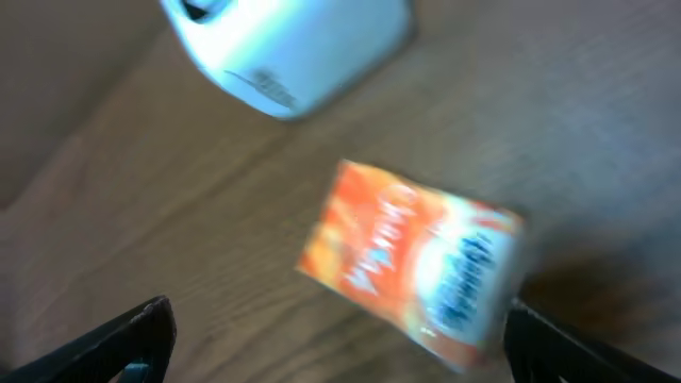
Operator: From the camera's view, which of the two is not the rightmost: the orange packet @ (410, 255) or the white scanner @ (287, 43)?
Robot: the white scanner
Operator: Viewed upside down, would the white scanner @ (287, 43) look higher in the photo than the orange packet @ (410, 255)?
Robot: no
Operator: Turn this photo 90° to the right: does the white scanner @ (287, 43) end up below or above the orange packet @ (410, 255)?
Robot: above
